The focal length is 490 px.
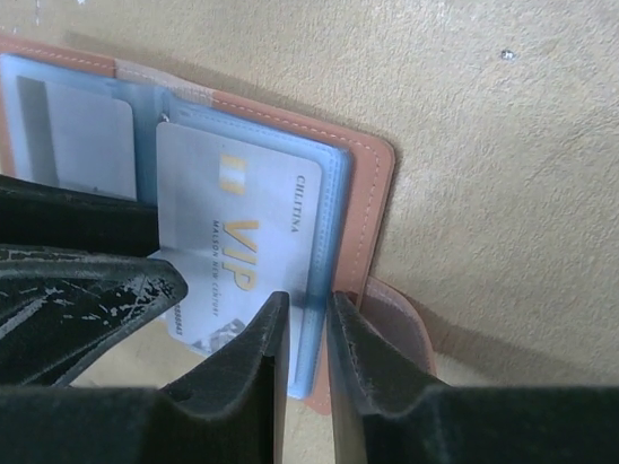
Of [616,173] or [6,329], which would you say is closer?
[616,173]

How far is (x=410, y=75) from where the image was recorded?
119mm

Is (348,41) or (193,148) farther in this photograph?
(193,148)

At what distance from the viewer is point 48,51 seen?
7.78 inches

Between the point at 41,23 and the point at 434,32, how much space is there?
0.165 meters

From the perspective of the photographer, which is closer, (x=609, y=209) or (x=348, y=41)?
(x=609, y=209)

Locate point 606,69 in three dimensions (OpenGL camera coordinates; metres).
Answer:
(0.058, 0.032, -0.096)

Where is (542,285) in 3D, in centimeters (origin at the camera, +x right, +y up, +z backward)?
(5.6, -1.3, -11.7)

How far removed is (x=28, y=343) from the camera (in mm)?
129

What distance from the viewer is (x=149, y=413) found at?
0.109 feet

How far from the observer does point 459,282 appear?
5.10 inches

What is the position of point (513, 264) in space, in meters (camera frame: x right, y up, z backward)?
(0.050, -0.008, -0.120)

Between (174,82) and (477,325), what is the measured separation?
4.75 inches

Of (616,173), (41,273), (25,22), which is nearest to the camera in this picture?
(616,173)

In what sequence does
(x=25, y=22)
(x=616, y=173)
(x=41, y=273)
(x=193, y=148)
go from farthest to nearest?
(x=25, y=22) > (x=193, y=148) > (x=41, y=273) > (x=616, y=173)

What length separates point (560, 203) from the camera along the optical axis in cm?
10.9

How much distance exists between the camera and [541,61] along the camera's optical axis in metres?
0.102

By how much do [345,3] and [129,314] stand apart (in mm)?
100

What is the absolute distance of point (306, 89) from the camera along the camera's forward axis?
137 mm

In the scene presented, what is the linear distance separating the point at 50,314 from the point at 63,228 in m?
0.036

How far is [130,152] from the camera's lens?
0.169m

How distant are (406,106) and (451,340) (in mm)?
65

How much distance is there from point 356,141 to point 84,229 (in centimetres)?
9.1
